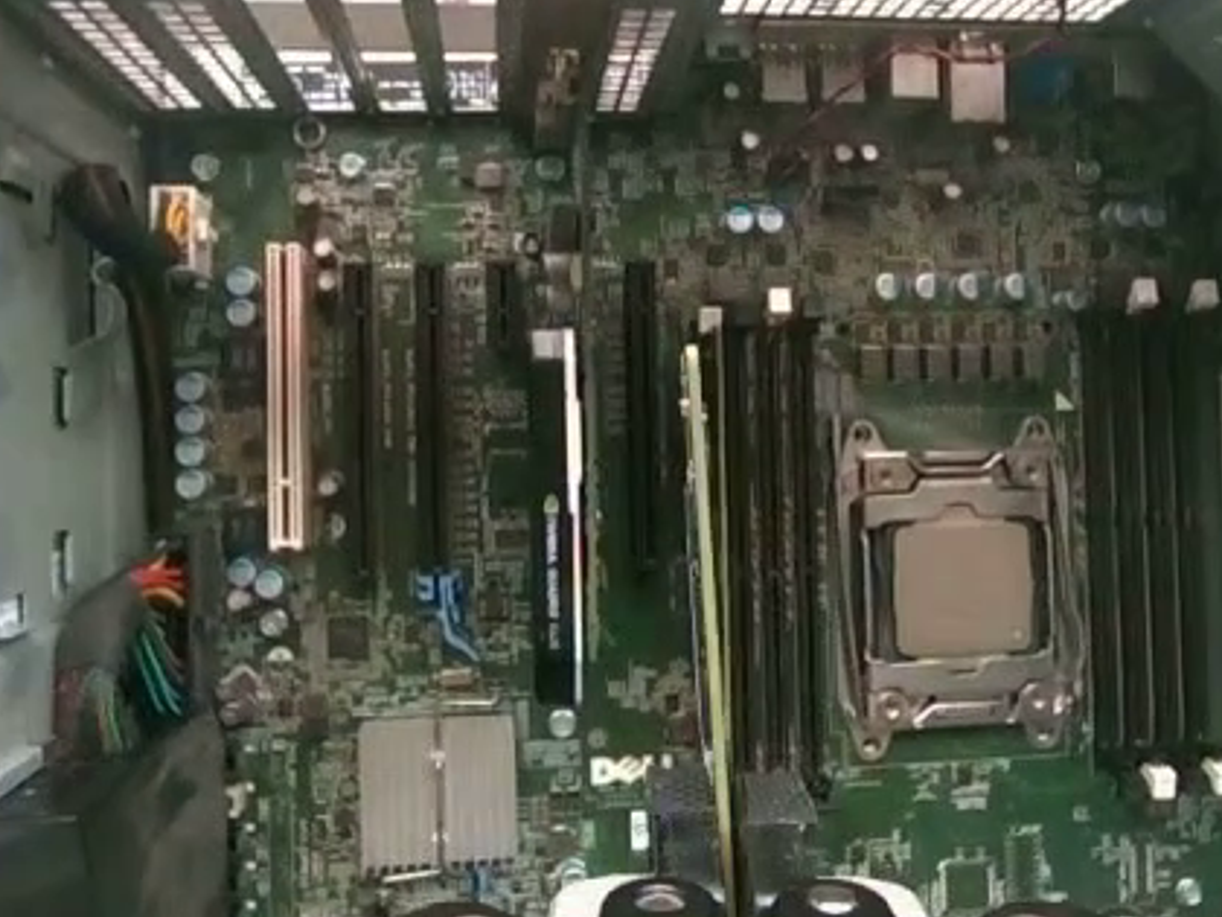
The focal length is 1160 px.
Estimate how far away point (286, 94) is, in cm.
31.5
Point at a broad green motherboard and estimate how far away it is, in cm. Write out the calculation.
Location: (891, 272)
Edges: (227, 558), (1198, 517)
Size in pixels = √((1198 − 227)² + (558 − 517)²) = 972 px
True size ≈ 29.6 cm
Depth = focal length × true size ÷ size in pixels = 1160 × 29.6 ÷ 972 = 35.3 cm
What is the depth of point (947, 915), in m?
0.351
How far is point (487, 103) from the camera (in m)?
0.332
